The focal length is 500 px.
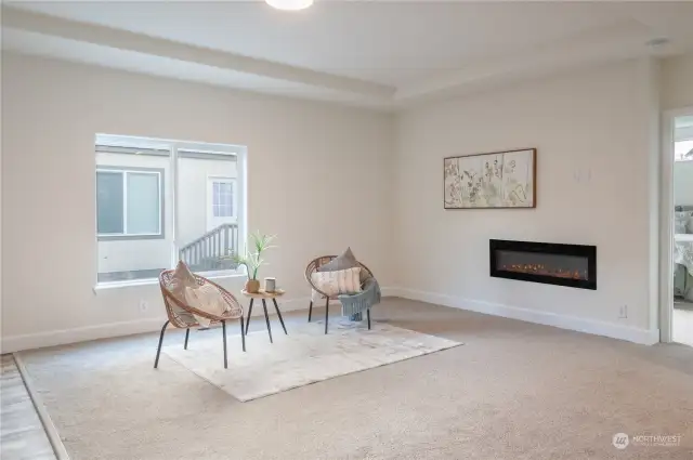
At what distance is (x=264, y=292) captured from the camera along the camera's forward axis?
15.4ft

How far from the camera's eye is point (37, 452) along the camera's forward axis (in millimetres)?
2607

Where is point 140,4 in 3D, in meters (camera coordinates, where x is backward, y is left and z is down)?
(-3.75, 1.54, -1.68)

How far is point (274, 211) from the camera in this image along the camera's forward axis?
610cm

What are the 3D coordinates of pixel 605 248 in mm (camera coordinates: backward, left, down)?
(-4875, -2518, 179)

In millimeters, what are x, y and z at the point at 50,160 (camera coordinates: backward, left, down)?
(-4625, 2728, -638)

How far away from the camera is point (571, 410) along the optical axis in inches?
120

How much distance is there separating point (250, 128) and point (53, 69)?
2031 mm

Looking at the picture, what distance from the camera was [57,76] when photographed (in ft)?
15.2

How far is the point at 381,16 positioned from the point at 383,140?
319cm

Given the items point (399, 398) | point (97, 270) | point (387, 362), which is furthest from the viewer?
point (97, 270)

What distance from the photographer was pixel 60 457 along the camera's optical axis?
2.54 metres

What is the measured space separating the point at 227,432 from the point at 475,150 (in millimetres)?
4456

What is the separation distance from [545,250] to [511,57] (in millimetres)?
2029

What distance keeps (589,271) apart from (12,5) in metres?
5.50

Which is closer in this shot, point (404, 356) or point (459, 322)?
point (404, 356)

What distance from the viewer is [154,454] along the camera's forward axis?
2555 millimetres

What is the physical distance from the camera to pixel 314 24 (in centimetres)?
416

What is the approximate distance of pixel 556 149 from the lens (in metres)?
5.27

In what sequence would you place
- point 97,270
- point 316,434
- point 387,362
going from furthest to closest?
1. point 97,270
2. point 387,362
3. point 316,434

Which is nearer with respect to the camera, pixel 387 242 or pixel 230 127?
pixel 230 127

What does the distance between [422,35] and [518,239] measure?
2533 millimetres

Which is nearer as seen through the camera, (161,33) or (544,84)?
(161,33)
